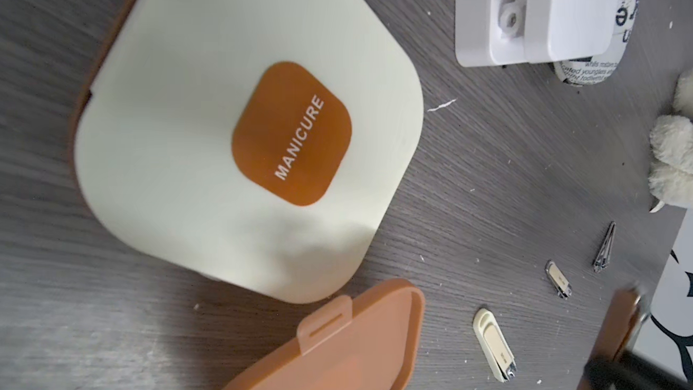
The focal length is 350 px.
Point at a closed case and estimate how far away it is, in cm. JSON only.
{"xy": [198, 97], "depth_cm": 10.2}
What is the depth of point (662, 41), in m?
0.375
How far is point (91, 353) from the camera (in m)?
0.126
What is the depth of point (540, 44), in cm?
16.2
